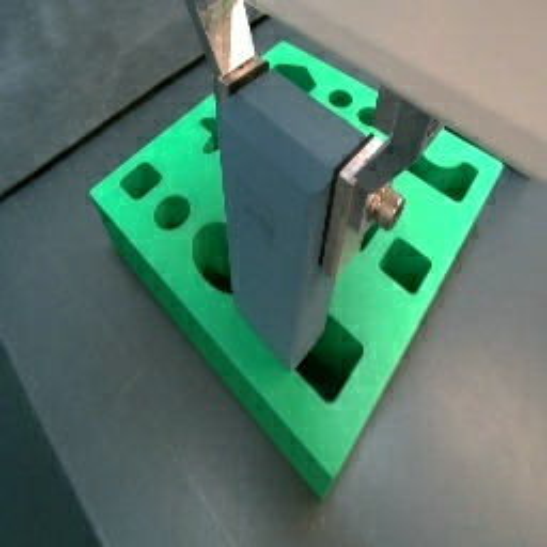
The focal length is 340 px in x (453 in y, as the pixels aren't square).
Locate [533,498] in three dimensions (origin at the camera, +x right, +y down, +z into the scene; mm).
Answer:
(160, 101, 200)

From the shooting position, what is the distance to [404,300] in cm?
20.7

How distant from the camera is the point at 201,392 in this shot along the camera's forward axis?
0.774 feet

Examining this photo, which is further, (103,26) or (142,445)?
(103,26)

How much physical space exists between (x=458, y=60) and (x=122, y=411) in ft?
0.785

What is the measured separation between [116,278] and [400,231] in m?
0.227

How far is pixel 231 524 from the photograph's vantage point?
0.651 ft

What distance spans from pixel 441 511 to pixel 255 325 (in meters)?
0.140

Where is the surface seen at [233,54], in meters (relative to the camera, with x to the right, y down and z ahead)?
(-0.013, -0.064, 0.127)

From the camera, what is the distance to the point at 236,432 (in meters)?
0.222

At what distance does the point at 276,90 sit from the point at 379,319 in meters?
0.122

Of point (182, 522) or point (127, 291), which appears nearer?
point (182, 522)

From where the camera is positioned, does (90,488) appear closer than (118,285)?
Yes

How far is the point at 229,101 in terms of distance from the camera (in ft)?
0.413

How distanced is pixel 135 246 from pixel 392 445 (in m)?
0.199

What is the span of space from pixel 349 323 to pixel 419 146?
12.0cm

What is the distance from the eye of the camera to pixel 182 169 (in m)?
0.267

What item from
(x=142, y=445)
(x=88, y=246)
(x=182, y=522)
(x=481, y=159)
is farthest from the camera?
(x=88, y=246)

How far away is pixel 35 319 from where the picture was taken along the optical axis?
0.266 metres

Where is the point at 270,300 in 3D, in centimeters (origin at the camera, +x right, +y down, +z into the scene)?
(0.2, 0.9, 16.0)

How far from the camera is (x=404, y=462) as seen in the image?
0.693ft

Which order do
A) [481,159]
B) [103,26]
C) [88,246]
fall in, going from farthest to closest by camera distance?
1. [103,26]
2. [88,246]
3. [481,159]

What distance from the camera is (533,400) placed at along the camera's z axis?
0.227 metres
